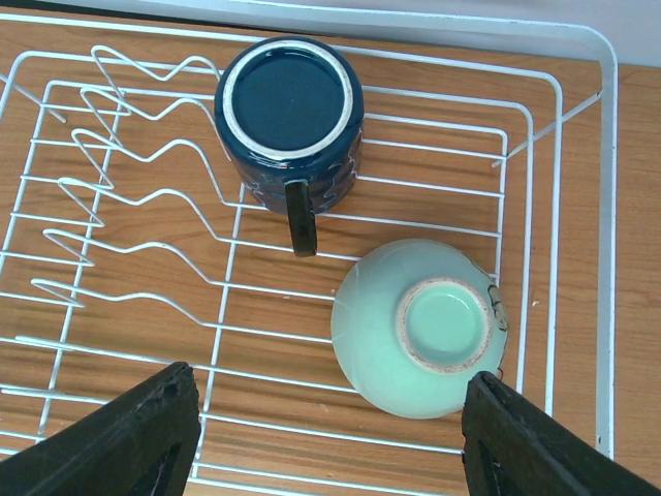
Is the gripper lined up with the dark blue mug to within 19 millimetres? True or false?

false

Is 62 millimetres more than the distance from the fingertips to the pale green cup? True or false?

false

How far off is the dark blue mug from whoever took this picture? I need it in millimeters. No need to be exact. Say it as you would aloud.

two hundred nineteen millimetres

